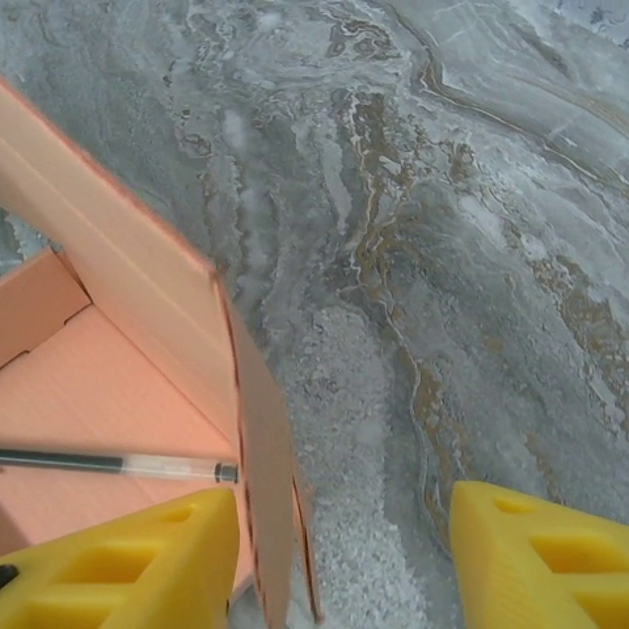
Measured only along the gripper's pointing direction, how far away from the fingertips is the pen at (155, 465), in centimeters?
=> 9.5
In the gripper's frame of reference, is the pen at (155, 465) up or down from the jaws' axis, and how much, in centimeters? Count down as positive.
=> 7.5
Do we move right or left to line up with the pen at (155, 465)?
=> left
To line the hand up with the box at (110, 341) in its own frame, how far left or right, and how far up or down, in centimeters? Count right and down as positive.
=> (-10.7, 4.1)
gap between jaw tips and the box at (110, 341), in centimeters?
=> 18.2
